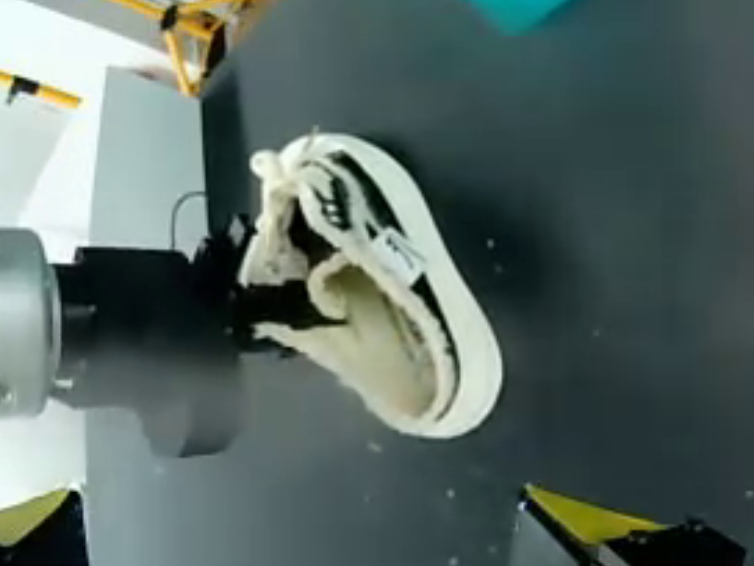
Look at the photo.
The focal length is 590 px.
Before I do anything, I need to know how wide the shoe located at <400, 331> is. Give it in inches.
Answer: I'd estimate 4.7in.
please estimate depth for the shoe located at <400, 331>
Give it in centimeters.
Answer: Looks like 35.6cm.
